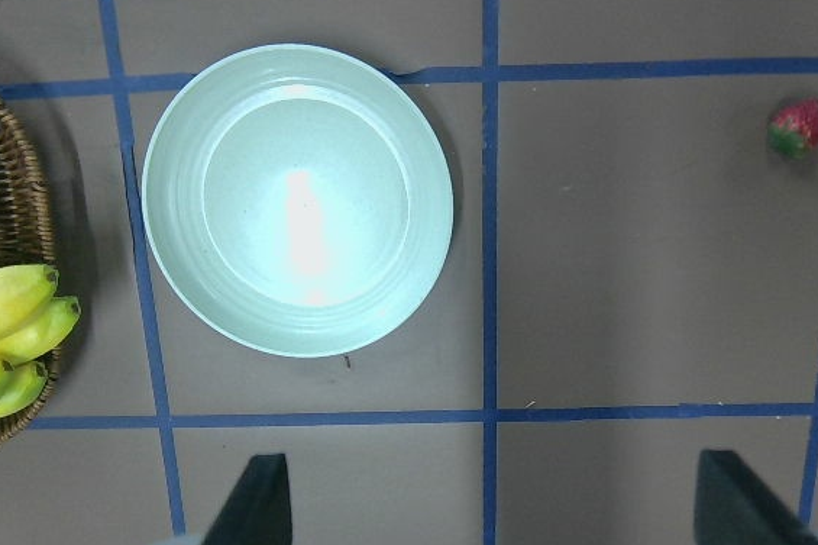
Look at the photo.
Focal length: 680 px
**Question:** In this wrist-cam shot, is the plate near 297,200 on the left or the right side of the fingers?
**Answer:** left

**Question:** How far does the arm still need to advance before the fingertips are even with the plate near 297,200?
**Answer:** 29.8 centimeters

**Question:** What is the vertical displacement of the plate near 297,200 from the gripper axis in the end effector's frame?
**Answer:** 4.4 centimeters up

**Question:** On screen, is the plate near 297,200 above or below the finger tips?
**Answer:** above

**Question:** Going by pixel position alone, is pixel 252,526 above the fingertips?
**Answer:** no

